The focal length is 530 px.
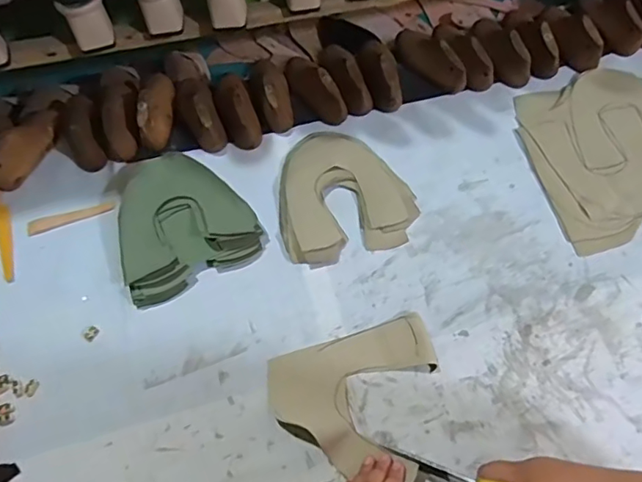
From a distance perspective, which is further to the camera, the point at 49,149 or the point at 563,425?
the point at 49,149

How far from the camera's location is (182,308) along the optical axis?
64.7 cm

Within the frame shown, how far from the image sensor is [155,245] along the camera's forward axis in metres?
0.66

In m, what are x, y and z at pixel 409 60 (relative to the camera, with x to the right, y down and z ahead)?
(0.132, -0.269, 0.781)

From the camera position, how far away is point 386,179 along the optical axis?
697 mm

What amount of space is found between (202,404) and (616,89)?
2.389 feet

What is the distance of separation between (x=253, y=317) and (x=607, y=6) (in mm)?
703

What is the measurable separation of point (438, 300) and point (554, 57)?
41.2cm

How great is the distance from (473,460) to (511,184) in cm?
35.4

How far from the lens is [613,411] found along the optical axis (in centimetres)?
55.4

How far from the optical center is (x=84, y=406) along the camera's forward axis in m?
0.60

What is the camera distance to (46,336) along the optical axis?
25.13 inches

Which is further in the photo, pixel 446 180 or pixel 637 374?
pixel 446 180

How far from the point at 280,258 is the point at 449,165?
0.27 m

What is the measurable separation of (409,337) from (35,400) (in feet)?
1.41

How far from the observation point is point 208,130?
72.0 cm

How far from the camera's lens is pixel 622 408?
21.90 inches

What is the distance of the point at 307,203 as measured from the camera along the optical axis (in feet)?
2.23

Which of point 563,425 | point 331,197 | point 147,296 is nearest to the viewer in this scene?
point 563,425

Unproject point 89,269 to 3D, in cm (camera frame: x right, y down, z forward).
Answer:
(-29.2, 3.6, 67.9)

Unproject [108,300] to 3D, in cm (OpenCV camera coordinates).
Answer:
(-25.8, 7.2, 65.5)

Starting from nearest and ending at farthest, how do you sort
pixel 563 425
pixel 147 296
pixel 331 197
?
pixel 563 425
pixel 147 296
pixel 331 197

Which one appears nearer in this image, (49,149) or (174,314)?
(174,314)
